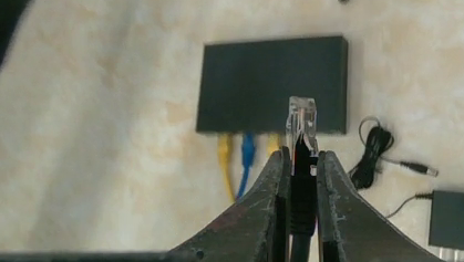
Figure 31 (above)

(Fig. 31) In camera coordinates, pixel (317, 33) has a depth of 19.8 inches.
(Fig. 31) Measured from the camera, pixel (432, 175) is 16.7 inches away.
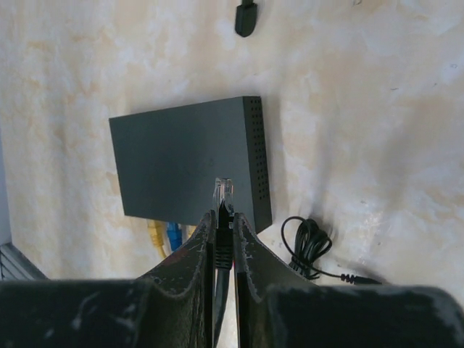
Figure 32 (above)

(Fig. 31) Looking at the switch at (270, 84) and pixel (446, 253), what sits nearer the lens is pixel (446, 253).
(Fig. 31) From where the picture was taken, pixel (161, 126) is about 22.8 inches away.
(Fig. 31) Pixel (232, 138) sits 20.8 inches from the camera.
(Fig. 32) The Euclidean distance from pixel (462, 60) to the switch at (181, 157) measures 7.6 inches.
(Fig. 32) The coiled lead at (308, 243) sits 8.6 inches from the camera.
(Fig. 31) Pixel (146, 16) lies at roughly 24.3 inches from the camera.
